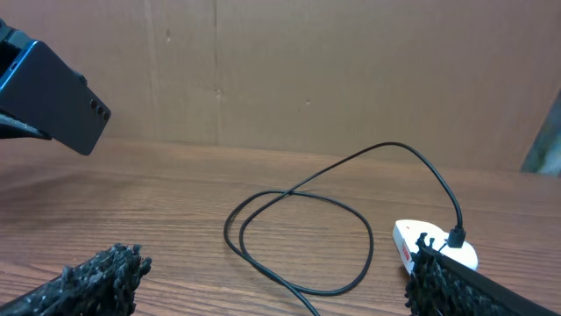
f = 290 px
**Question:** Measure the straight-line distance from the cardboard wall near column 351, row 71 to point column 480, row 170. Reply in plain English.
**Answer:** approx 35.7 centimeters

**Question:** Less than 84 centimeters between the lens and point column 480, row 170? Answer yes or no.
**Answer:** Yes.

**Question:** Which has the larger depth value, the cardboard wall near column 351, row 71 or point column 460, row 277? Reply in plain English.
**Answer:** The more distant is the cardboard wall near column 351, row 71.

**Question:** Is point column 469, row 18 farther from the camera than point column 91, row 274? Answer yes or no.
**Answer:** Yes.

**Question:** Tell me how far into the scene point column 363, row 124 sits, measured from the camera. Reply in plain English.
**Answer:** About 60.4 centimeters from the camera.

